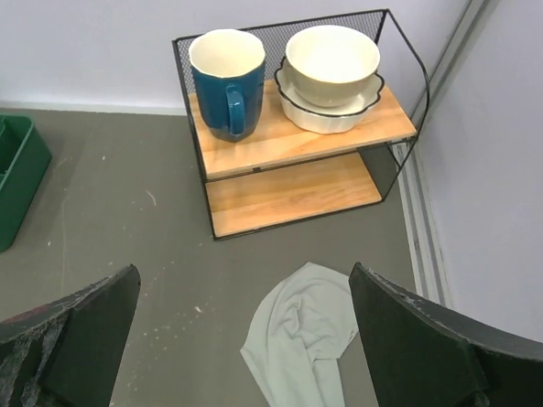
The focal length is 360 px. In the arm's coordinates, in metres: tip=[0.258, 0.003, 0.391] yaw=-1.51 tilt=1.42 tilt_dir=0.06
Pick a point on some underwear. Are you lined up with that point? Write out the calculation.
Underwear: pixel (301, 343)
Spot straight below the gripper: (249, 387)
Error right in the image ≈ 0.072 m
Error up in the image ≈ 0.056 m
Image right, in the arm's axes = (cos(yaw), sin(yaw)) = (cos(-1.51), sin(-1.51)) = (0.061, -0.998)
Image up, in the arm's axes = (-sin(yaw), cos(yaw)) = (0.998, 0.061)
Move = error right * image right + error up * image up = 0.072 * (0.061, -0.998) + 0.056 * (0.998, 0.061) = (0.060, -0.068) m
Goal = tip + move = (0.258, 0.003) + (0.060, -0.068) = (0.318, -0.065) m
Length of the move = sqrt(0.060^2 + (-0.068)^2) = 0.091 m
Lined up (within 0.02 m)? 0.091 >= 0.02, so no
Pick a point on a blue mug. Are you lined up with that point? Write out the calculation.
Blue mug: pixel (226, 71)
Spot straight below the gripper: (249, 387)
Error right in the image ≈ -0.026 m
Error up in the image ≈ 0.283 m
Image right, in the arm's axes = (cos(yaw), sin(yaw)) = (cos(-1.51), sin(-1.51)) = (0.061, -0.998)
Image up, in the arm's axes = (-sin(yaw), cos(yaw)) = (0.998, 0.061)
Move = error right * image right + error up * image up = -0.026 * (0.061, -0.998) + 0.283 * (0.998, 0.061) = (0.281, 0.043) m
Goal = tip + move = (0.258, 0.003) + (0.281, 0.043) = (0.539, 0.046) m
Length of the move = sqrt(0.281^2 + 0.043^2) = 0.284 m
Lined up (within 0.02 m)? 0.284 >= 0.02, so no
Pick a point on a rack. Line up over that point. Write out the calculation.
Rack: pixel (299, 137)
Spot straight below the gripper: (249, 387)
Error right in the image ≈ 0.065 m
Error up in the image ≈ 0.282 m
Image right, in the arm's axes = (cos(yaw), sin(yaw)) = (cos(-1.51), sin(-1.51)) = (0.061, -0.998)
Image up, in the arm's axes = (-sin(yaw), cos(yaw)) = (0.998, 0.061)
Move = error right * image right + error up * image up = 0.065 * (0.061, -0.998) + 0.282 * (0.998, 0.061) = (0.285, -0.048) m
Goal = tip + move = (0.258, 0.003) + (0.285, -0.048) = (0.543, -0.045) m
Length of the move = sqrt(0.285^2 + (-0.048)^2) = 0.289 m
Lined up before moving (within 0.02 m)? 0.289 >= 0.02, so no
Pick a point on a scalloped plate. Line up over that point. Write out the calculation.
Scalloped plate: pixel (363, 110)
Spot straight below the gripper: (249, 387)
Error right in the image ≈ 0.140 m
Error up in the image ≈ 0.287 m
Image right, in the arm's axes = (cos(yaw), sin(yaw)) = (cos(-1.51), sin(-1.51)) = (0.061, -0.998)
Image up, in the arm's axes = (-sin(yaw), cos(yaw)) = (0.998, 0.061)
Move = error right * image right + error up * image up = 0.140 * (0.061, -0.998) + 0.287 * (0.998, 0.061) = (0.295, -0.122) m
Goal = tip + move = (0.258, 0.003) + (0.295, -0.122) = (0.553, -0.119) m
Length of the move = sqrt(0.295^2 + (-0.122)^2) = 0.319 m
Lined up before moving (within 0.02 m)? 0.319 >= 0.02, so no
